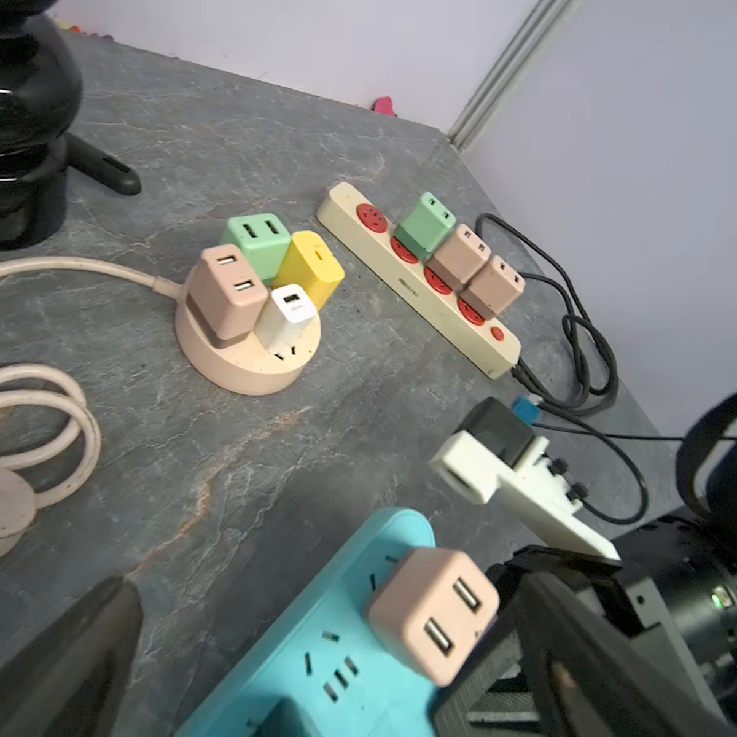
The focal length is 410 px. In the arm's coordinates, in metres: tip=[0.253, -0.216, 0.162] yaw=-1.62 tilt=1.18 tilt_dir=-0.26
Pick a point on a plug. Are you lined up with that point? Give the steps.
Plug: pixel (431, 612)
Going straight down, the gripper lands at: (180, 653)
Error right in the picture ≈ 0.062 m
Error up in the picture ≈ 0.006 m
Picture right, in the arm's axes = (cos(yaw), sin(yaw)) = (cos(-1.62), sin(-1.62)) = (-0.049, -0.999)
Picture up, in the arm's axes = (-sin(yaw), cos(yaw)) = (0.999, -0.049)
Move = error right × picture right + error up × picture up = 0.062 × (-0.049, -0.999) + 0.006 × (0.999, -0.049) = (0.003, -0.062) m
Goal = tip + move = (0.253, -0.216) + (0.003, -0.062) = (0.256, -0.278) m
Distance to move = √(0.003² + (-0.062)²) = 0.062 m
Lined up (within 0.02 m)? 0.062 ≥ 0.02, so no
